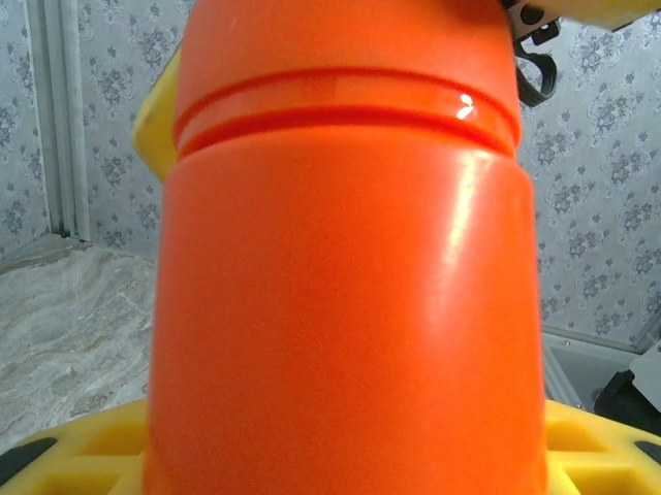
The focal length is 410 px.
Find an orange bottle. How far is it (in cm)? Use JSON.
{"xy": [347, 339], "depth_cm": 4.6}
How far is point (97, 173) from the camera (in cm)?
64.5
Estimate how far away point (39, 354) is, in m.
0.424
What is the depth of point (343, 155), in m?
0.047
